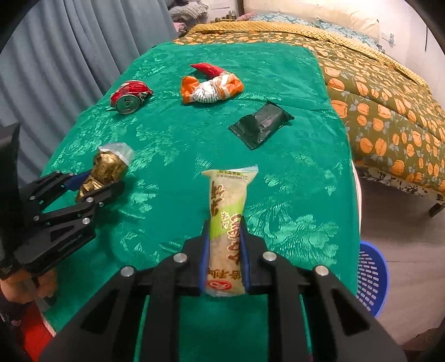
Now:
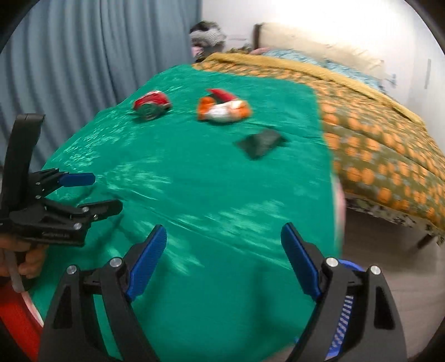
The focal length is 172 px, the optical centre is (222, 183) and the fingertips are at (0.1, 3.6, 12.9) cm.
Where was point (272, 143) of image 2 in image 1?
[274, 123]
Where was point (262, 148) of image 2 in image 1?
[263, 132]
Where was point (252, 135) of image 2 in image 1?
[250, 116]
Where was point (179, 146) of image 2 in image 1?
[164, 142]
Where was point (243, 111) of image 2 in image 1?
[234, 87]
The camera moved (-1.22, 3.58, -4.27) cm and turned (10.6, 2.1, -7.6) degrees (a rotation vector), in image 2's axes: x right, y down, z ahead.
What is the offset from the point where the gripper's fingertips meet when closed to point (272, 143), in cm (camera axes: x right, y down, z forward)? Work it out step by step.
Same point in image 1: (274, 123)
Lens distortion: small
With the camera's turn undone = (274, 123) rotated by (-10.6, -2.1, 7.6) degrees = (270, 164)
Disparity in y = 164 - 143 = 21 px
Pixels from centre = 164 - 183 = -19 px
Depth = (focal length * move down - pixels from centre * move ahead) / disparity = (172 * 3.58 - (-19) * (-4.27)) / 21 = (615.76 - 81.13) / 21 = 534.63 / 21 = 25.5 cm
Right of the camera: about 7.8 cm
Down from the camera: about -6.3 cm
From the fingertips = (right, down, depth) - fingertips = (7.8, -6.3, 25.5) - (0.1, 3.6, 12.9) = (7.7, -9.9, 12.6) cm
Between the fingers? no
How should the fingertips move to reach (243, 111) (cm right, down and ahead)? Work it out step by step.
Same point in image 1: (234, 87)
Lens distortion: too large to triangulate
Depth: about 32.2 cm
Right of the camera: about 4.2 cm
Down from the camera: about -14.4 cm
From the fingertips = (right, down, depth) - fingertips = (4.2, -14.4, 32.2) - (0.1, 3.6, 12.9) = (4.1, -18.0, 19.3) cm
Between the fingers? no
